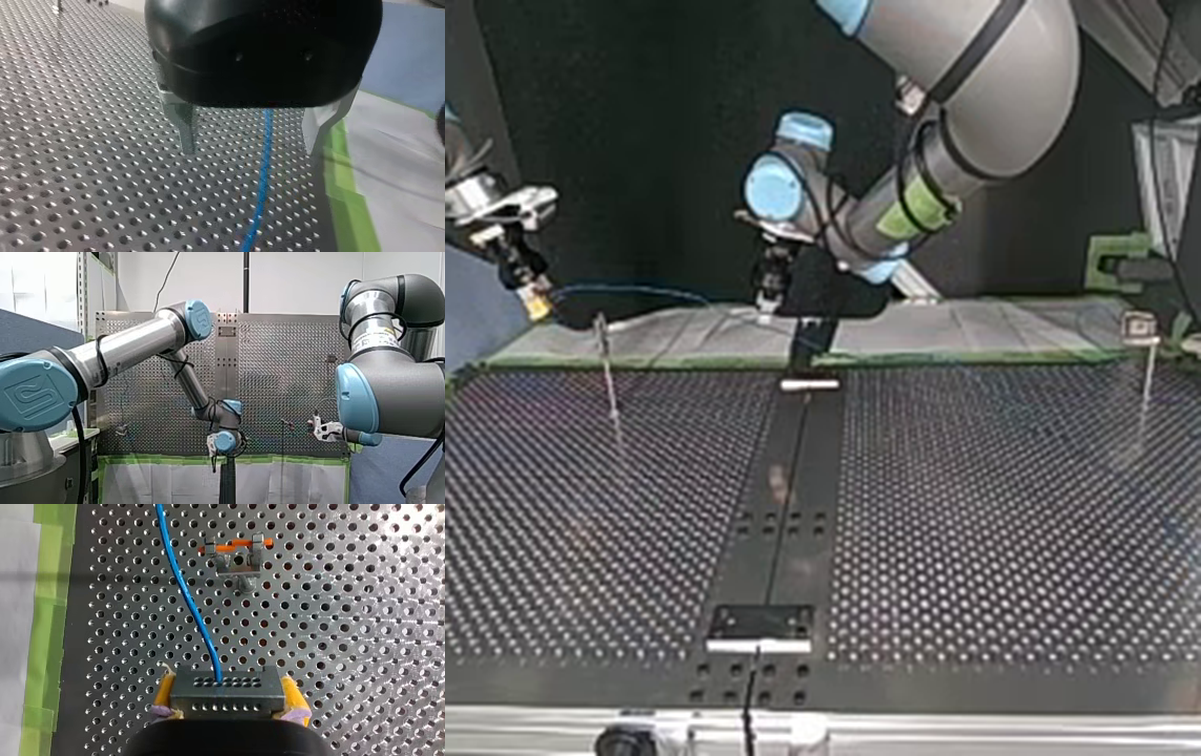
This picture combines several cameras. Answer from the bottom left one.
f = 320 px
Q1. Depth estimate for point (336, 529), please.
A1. The depth is 31.4 cm.

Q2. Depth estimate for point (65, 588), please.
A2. The depth is 34.8 cm.

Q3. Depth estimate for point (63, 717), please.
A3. The depth is 36.0 cm.

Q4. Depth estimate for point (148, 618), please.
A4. The depth is 34.0 cm.

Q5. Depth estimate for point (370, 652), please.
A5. The depth is 31.3 cm.

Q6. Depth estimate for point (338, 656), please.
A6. The depth is 31.6 cm.

